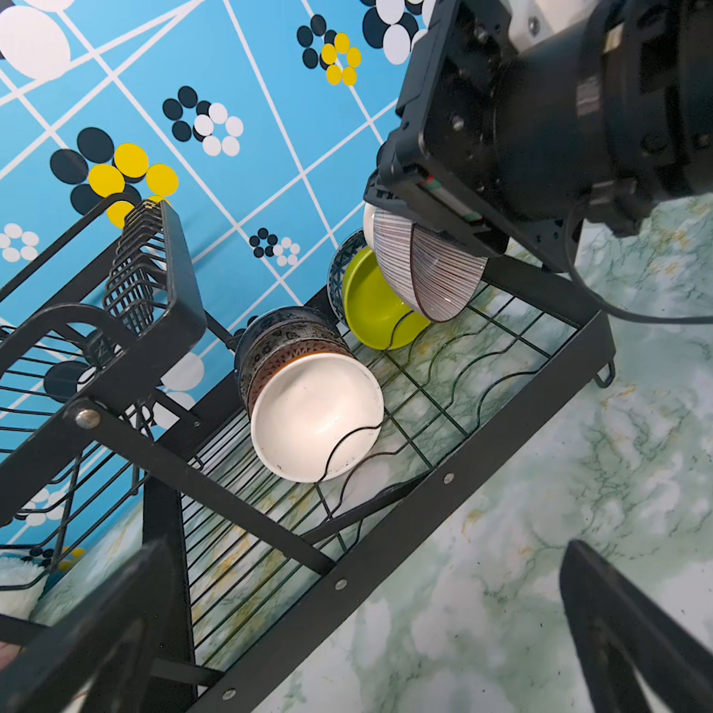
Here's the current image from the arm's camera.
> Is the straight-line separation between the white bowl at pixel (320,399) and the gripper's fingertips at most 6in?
no
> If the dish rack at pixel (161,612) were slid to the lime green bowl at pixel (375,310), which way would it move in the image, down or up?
up
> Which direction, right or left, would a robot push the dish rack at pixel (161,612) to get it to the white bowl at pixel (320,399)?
right
